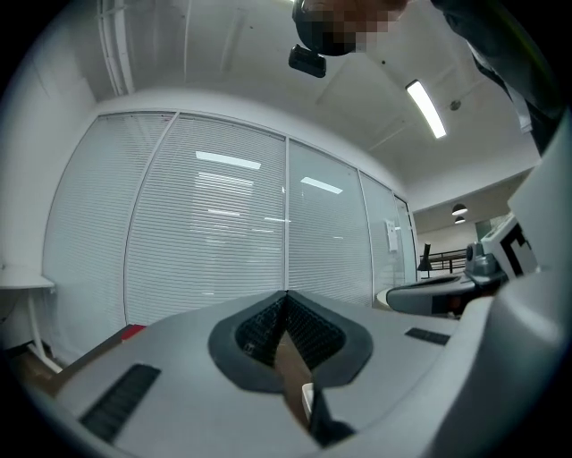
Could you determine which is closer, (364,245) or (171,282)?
(171,282)

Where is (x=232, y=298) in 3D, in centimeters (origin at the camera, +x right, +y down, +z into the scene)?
(-32.3, 43.1, 72.5)

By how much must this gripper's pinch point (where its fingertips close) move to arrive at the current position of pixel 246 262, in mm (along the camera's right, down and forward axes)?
(-260, 171, 702)

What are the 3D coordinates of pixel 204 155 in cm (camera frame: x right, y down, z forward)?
(-59.7, -52.0, 82.3)

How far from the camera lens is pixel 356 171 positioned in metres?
1.623

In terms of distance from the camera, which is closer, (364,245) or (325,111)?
(364,245)

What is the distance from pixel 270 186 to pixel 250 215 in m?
0.283

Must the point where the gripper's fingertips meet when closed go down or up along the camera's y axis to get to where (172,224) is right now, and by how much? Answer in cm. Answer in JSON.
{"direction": "up", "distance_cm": 6.9}

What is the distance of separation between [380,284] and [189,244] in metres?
1.943

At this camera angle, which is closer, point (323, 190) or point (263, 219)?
point (263, 219)

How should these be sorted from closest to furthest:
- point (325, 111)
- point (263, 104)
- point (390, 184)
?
point (263, 104) < point (325, 111) < point (390, 184)

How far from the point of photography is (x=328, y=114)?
172.3 centimetres

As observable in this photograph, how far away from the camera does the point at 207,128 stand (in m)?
0.868

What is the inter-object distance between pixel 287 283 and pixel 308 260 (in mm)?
241

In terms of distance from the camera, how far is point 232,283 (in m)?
0.749

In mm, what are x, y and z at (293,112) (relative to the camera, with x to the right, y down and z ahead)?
(87, -1401, 1355)

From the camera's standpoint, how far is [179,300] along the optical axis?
1.937 ft

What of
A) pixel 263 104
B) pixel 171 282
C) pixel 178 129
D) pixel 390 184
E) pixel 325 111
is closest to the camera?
pixel 171 282

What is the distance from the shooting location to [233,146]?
3.086ft

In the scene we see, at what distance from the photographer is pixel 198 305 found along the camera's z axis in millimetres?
632

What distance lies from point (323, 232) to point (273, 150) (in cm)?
84.1

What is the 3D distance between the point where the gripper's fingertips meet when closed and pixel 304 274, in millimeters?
915

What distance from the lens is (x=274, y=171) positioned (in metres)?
1.052

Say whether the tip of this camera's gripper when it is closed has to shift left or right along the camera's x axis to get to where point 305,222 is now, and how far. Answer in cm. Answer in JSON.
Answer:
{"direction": "right", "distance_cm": 14.1}

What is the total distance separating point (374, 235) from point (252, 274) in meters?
1.464

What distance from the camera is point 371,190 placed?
1697mm

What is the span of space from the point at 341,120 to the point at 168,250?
285.5 cm
